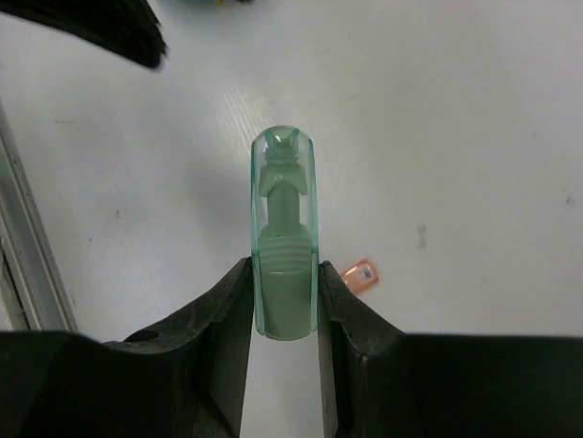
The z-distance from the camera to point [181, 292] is 407mm.
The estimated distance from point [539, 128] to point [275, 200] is 414mm.
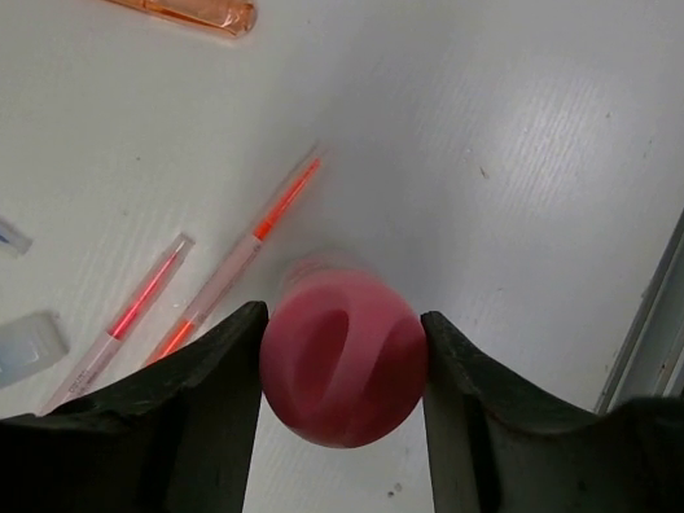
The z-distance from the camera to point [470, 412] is 76mm.
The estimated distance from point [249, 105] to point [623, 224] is 197mm.
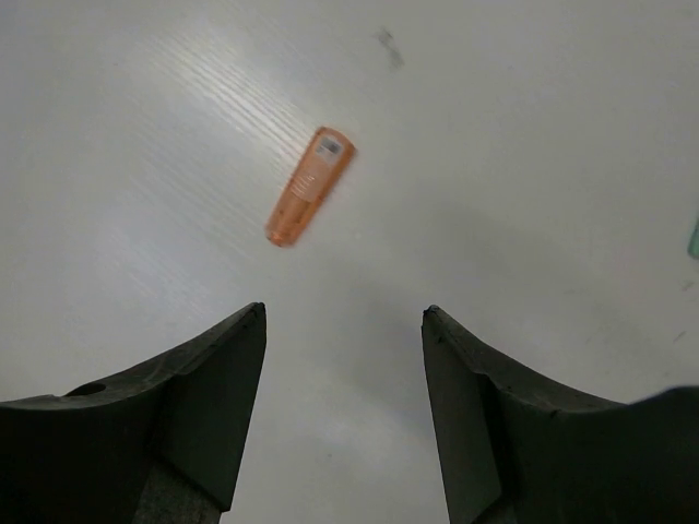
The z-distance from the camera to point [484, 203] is 290mm.
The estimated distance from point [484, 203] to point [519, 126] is 55mm.
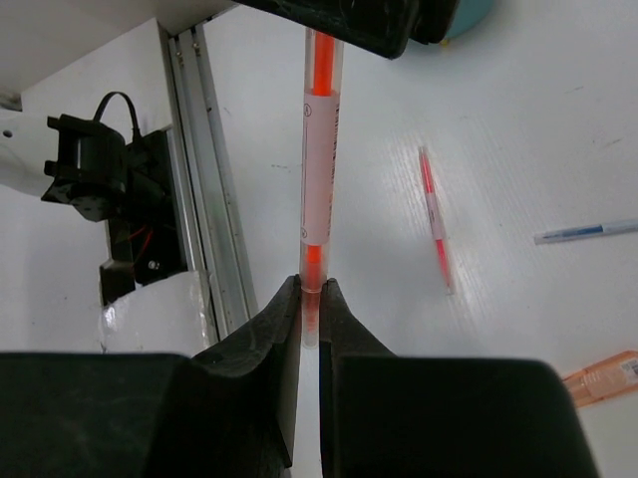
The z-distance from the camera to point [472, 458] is 28mm.
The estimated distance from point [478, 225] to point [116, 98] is 526mm.
